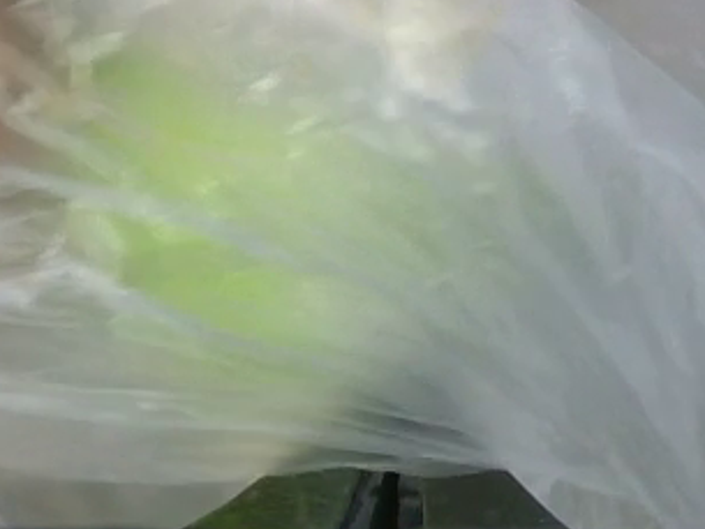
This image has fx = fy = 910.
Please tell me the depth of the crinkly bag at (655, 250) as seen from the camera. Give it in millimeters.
It's roughly 179 mm from the lens.
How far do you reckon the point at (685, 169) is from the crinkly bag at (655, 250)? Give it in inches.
Best guess: 0.7 in.
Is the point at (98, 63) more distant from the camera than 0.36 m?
No.
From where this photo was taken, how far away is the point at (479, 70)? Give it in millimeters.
I'd say 184 mm.
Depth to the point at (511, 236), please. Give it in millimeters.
Roughly 183 mm.
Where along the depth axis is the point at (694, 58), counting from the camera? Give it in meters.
0.185 m.
